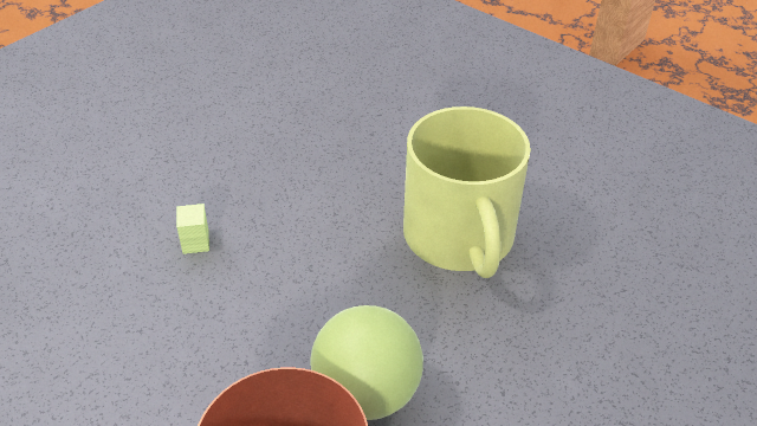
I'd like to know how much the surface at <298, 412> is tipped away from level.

86°.

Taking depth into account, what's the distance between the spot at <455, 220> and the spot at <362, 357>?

13.6 centimetres.

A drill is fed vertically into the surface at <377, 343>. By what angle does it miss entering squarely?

21°.

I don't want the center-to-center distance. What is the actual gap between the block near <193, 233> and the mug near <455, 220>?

14.3 centimetres.

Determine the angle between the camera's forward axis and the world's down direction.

46°.

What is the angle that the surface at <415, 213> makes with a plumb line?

0°.

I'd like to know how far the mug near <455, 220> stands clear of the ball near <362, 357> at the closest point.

7.0 centimetres.

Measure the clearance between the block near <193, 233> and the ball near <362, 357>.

13.4 centimetres.

